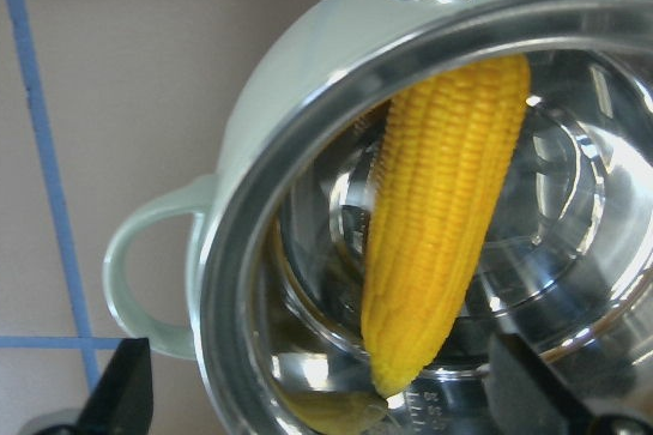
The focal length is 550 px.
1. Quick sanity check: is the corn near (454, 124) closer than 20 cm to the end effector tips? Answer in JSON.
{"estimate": true}
